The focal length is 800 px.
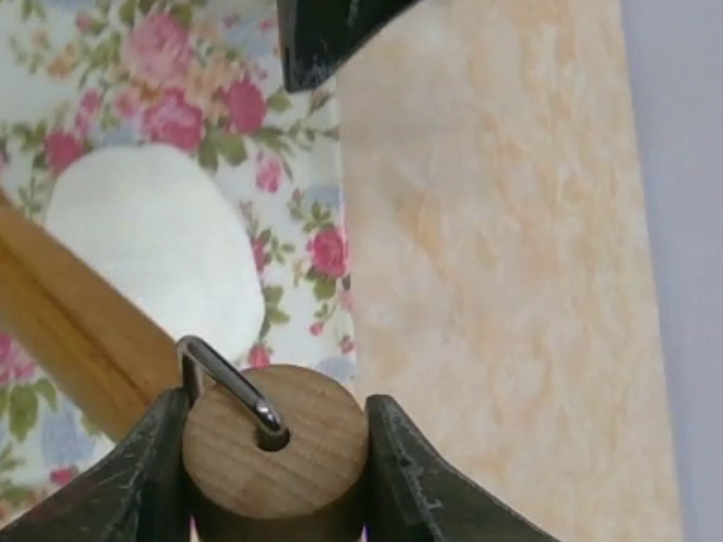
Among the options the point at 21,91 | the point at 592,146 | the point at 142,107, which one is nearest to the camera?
the point at 21,91

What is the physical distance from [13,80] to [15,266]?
0.488 feet

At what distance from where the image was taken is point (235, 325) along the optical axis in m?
0.361

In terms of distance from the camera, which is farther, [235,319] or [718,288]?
[718,288]

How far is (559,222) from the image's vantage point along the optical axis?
559 millimetres

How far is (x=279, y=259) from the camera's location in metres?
0.394

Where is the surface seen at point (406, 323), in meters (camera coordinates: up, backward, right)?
(-0.030, -0.455, 0.025)

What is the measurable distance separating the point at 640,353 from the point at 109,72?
1.495 feet

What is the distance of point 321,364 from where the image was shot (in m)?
0.410

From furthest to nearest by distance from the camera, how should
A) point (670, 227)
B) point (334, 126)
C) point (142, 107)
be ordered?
point (670, 227) > point (334, 126) > point (142, 107)

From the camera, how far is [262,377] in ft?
0.432

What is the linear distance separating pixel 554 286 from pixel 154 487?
48.3 centimetres

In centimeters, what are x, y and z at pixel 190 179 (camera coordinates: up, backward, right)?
(4.0, -34.9, -7.5)

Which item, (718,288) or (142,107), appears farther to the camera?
(718,288)

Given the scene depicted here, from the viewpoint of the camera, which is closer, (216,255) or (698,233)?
(216,255)

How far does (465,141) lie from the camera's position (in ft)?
1.627

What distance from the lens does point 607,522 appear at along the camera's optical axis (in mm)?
585

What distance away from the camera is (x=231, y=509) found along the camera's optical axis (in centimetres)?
11.3

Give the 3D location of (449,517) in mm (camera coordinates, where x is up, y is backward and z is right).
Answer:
(-27, -89, 10)

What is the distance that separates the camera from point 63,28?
0.323 m

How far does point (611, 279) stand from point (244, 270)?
333 mm

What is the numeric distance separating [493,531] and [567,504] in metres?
0.504

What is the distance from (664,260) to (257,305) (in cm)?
39.1
